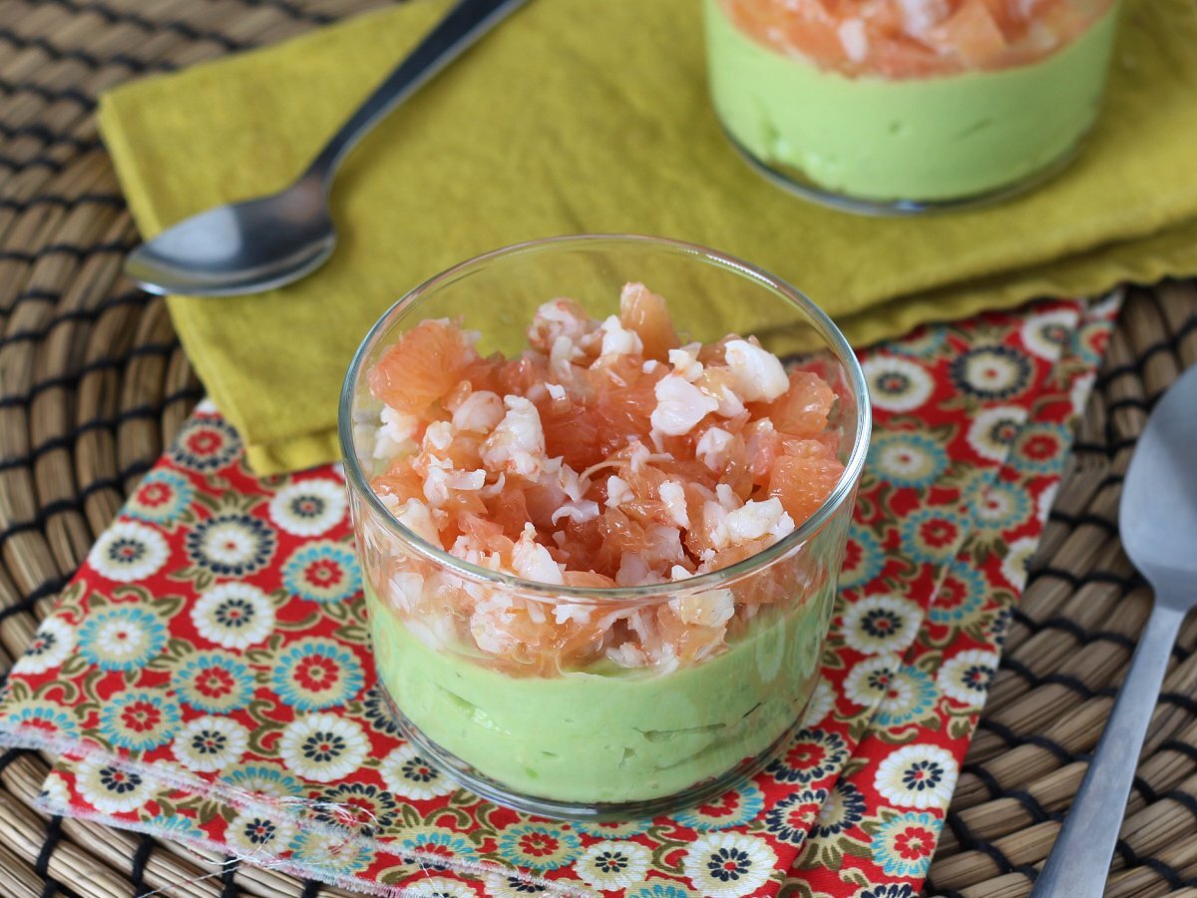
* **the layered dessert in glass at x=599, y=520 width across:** 8 centimetres
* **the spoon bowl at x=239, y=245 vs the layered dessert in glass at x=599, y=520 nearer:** The layered dessert in glass
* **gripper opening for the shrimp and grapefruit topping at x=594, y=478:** 7 centimetres
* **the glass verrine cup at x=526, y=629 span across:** 9 centimetres
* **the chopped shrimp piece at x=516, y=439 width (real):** 1 centimetre
